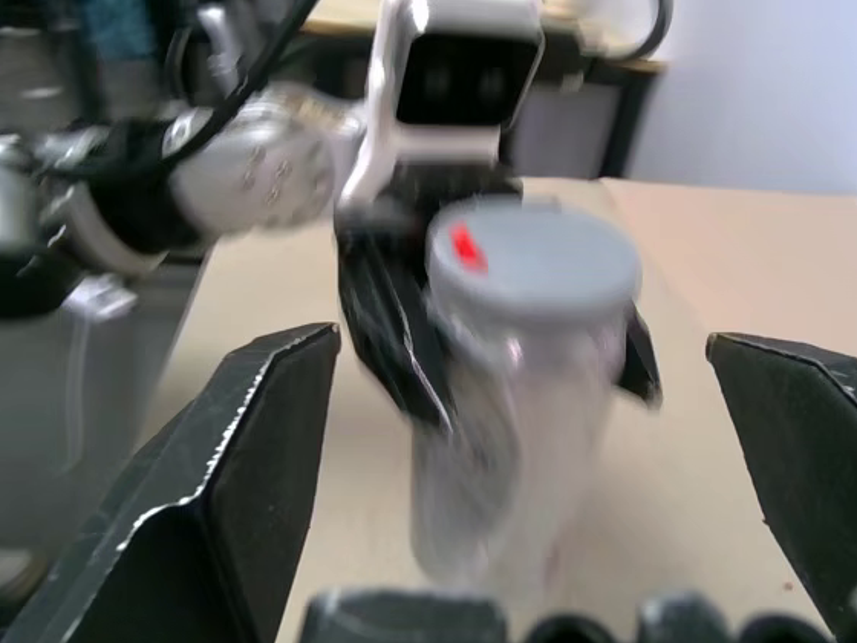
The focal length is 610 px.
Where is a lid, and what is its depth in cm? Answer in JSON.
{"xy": [510, 257], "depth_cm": 14.1}
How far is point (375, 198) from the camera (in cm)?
19.4
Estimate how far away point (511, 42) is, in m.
0.175
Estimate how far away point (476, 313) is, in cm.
13.1
